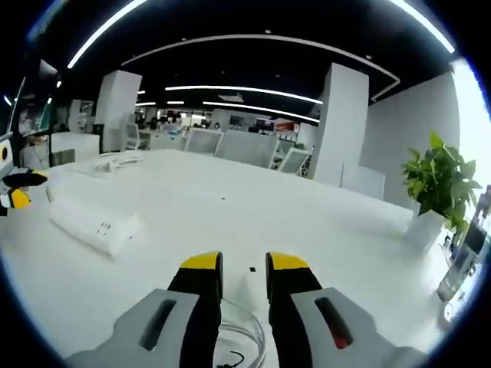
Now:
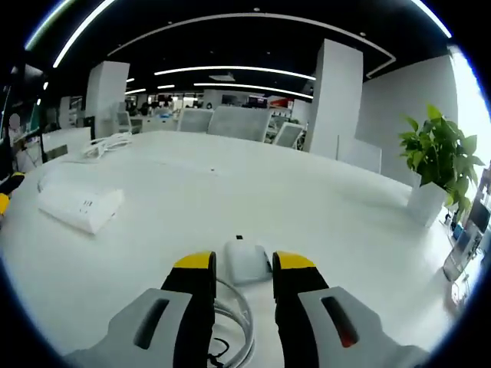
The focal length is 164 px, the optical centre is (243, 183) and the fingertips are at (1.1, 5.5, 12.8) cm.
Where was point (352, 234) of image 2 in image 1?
[353, 261]
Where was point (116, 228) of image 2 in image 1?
[131, 252]
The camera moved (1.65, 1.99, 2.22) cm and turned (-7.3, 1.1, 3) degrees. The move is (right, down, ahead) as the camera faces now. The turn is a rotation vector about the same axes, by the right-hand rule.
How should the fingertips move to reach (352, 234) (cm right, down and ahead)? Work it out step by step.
Same point in image 1: (353, 261)
Lens distortion: too large to triangulate
Estimated depth ≈ 22.9 cm
Right of the camera ≈ 19.0 cm
Down from the camera ≈ 8.9 cm
Offset = (right, down, depth) − fingertips = (19.0, 8.9, 22.9) − (1.1, 5.5, 12.8) = (17.9, 3.4, 10.1) cm
Is that point where the fingertips would close? no
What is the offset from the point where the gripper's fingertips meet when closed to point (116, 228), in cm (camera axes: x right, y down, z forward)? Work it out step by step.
Same point in image 1: (131, 252)
Lens distortion: too large to triangulate
Estimated depth ≈ 16.1 cm
Right of the camera ≈ -16.8 cm
Down from the camera ≈ 5.9 cm
Offset = (right, down, depth) − fingertips = (-16.8, 5.9, 16.1) − (1.1, 5.5, 12.8) = (-17.9, 0.4, 3.3) cm
Is that point where the fingertips would close? no
